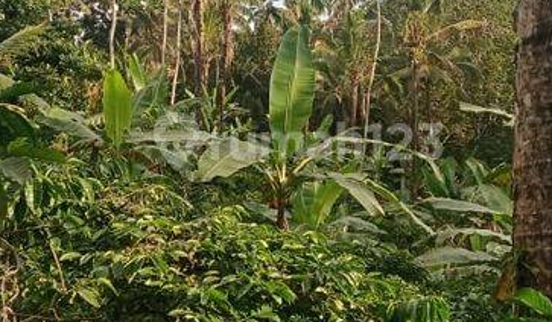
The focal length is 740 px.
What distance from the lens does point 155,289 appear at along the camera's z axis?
3.61 meters

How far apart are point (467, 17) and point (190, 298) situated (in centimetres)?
2035

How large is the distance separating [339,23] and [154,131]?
23.7 metres

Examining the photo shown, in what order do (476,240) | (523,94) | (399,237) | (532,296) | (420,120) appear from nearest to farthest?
1. (532,296)
2. (523,94)
3. (476,240)
4. (399,237)
5. (420,120)

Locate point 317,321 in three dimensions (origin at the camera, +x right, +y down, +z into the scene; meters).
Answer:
(0.19, 0.74, 3.41)

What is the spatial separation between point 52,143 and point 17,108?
4199 millimetres

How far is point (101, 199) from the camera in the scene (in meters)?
4.61

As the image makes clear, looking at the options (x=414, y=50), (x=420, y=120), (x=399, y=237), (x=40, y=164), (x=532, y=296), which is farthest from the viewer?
(x=420, y=120)

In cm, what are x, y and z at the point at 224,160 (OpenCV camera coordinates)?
(-37, -1, 527)

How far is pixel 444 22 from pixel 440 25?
1237 mm

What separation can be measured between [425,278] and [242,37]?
25739 mm

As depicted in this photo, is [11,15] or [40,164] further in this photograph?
[11,15]

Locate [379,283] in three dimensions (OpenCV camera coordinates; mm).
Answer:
(519, 612, 3705)

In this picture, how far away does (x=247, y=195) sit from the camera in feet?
21.5

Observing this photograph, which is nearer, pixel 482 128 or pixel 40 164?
pixel 40 164

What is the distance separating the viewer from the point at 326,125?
24.9 ft

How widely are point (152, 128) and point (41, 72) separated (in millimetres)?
6098

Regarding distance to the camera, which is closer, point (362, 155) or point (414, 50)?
point (362, 155)

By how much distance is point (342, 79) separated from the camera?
2349cm

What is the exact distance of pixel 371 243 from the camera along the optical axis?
5.43 meters

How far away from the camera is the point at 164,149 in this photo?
19.5 ft

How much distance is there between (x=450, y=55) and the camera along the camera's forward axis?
2051 cm

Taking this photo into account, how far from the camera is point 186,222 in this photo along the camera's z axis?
4455mm
